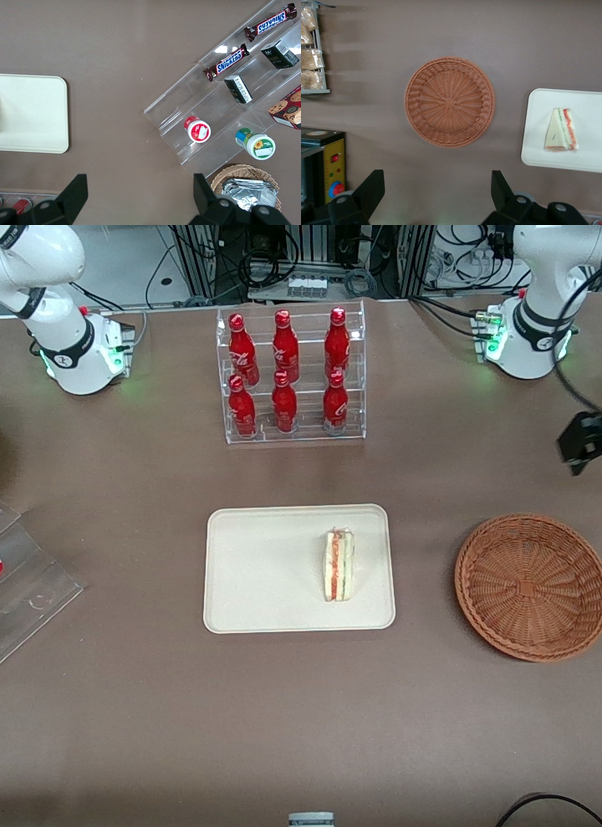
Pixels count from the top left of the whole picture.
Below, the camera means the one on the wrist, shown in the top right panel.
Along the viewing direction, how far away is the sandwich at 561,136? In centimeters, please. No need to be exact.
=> about 58 cm
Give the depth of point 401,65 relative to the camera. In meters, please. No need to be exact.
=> about 0.64 m
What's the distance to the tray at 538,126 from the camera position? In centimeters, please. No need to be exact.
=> about 61 cm
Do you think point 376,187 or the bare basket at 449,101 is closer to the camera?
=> point 376,187
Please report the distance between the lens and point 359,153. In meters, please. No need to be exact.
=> about 0.71 m
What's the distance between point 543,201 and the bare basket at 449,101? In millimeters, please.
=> about 493 mm
